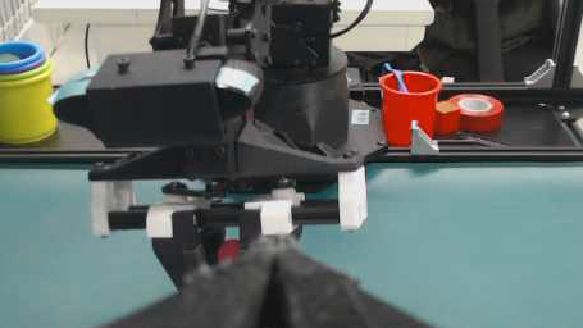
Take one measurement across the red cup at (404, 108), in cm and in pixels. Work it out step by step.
True size: about 5.6 cm
Opposite edges: (382, 108), (436, 108)
Size in the image = 436 - 382 = 54 px
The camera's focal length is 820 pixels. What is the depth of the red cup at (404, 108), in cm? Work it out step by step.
Depth = focal length * true size / size in the image = 820 * 5.6 / 54 = 85.0 cm
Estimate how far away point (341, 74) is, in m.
0.75
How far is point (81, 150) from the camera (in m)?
0.84
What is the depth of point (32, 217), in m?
0.74
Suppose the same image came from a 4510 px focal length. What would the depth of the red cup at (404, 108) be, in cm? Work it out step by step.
Depth = focal length * true size / size in the image = 4510 * 5.6 / 54 = 467.7 cm
